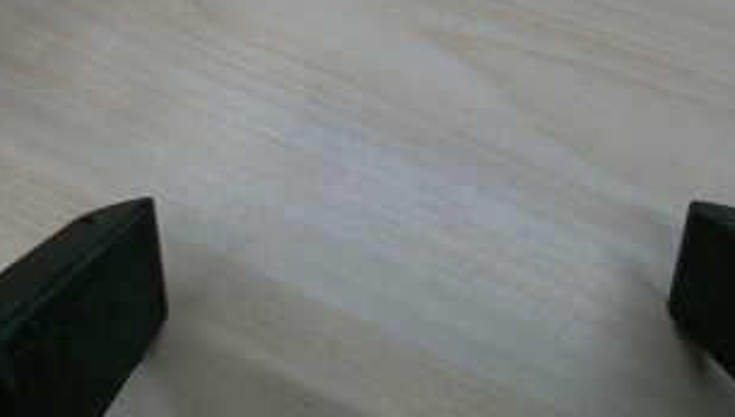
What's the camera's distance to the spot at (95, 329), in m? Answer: 0.067 meters
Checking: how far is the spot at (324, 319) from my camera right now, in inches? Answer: 3.9 inches
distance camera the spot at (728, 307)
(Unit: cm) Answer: 7.4 centimeters
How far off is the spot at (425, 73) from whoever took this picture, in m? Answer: 0.122 meters
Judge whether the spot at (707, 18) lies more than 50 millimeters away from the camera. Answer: yes
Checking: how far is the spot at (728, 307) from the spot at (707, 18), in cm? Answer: 8.8 centimeters
